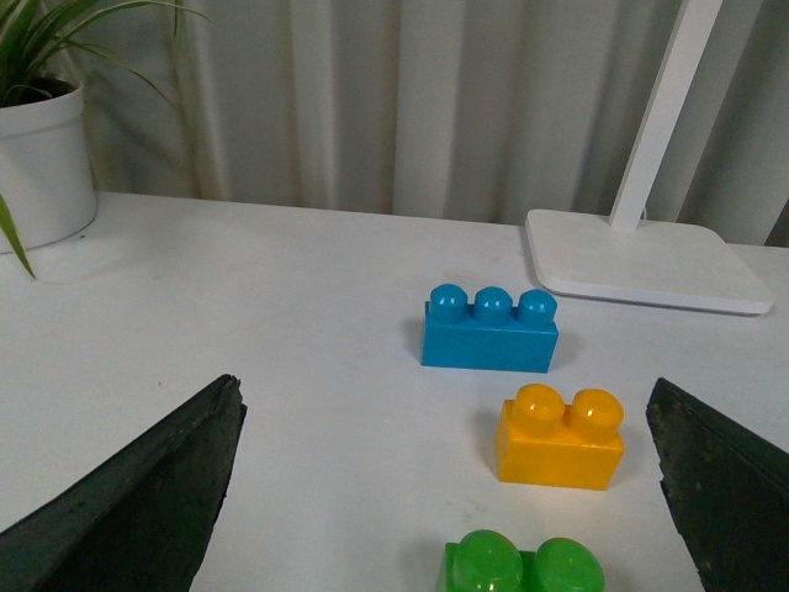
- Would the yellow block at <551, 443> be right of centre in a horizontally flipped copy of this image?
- no
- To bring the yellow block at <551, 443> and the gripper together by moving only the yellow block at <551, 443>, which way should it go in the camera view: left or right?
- left
